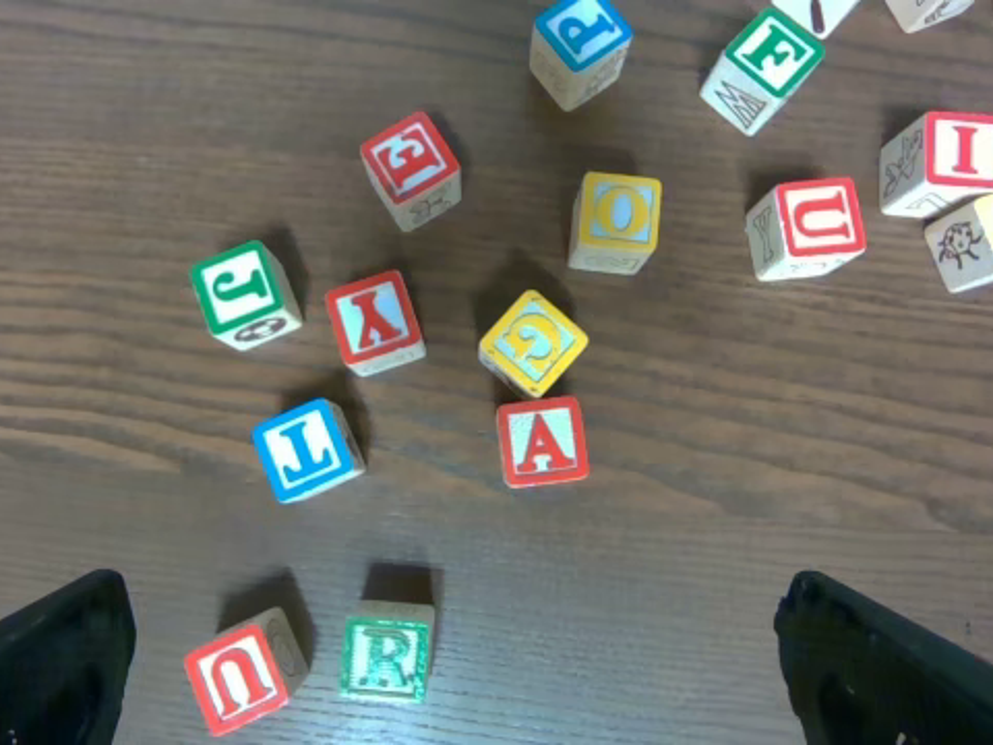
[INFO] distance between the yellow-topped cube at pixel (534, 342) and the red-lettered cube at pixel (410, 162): 0.085 m.
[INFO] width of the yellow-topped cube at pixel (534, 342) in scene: 0.030 m.
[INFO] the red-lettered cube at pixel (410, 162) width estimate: 0.033 m.
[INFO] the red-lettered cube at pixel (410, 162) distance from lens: 0.259 m.
